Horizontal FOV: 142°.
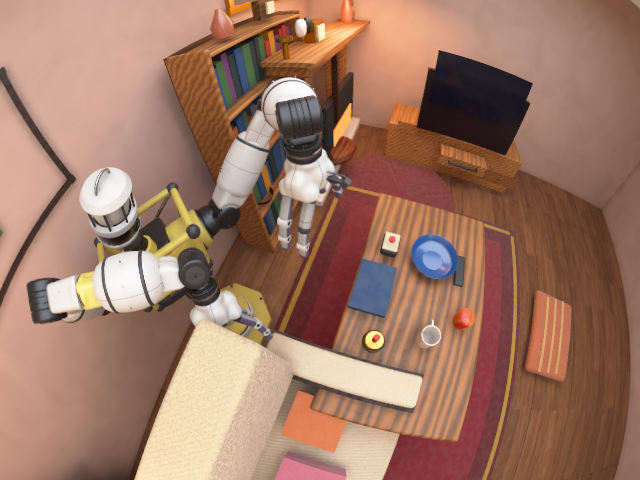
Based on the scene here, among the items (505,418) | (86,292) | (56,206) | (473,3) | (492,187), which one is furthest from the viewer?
(492,187)

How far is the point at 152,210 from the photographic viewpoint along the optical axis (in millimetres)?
1256

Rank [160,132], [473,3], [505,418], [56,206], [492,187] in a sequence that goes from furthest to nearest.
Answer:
1. [492,187]
2. [473,3]
3. [505,418]
4. [160,132]
5. [56,206]

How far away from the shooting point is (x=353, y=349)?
1.059m

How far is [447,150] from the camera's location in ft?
7.380

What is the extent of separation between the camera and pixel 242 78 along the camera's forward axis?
1.170 m

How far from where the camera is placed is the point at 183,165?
1.399m

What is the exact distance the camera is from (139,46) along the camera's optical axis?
2.526ft

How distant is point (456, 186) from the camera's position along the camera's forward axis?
251.3cm

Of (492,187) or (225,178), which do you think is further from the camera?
(492,187)

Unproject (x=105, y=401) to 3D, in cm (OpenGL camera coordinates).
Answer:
(-133.7, -100.7, -99.0)

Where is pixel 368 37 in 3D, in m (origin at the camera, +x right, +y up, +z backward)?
(0.519, 2.167, -2.148)

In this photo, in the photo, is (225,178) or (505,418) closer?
(225,178)

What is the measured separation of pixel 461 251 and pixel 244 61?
1.578 m

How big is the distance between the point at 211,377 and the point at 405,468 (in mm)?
1626

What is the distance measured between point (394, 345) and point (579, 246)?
2987 millimetres

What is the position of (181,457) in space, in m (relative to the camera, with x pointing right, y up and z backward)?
(-0.307, -0.482, -0.371)

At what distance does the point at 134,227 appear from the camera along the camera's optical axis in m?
0.672

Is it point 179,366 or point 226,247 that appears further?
point 226,247

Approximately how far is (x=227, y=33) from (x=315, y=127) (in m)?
0.949

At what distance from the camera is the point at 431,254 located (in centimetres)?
128.2

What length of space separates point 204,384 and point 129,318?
116.1cm

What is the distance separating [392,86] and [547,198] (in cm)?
244.3
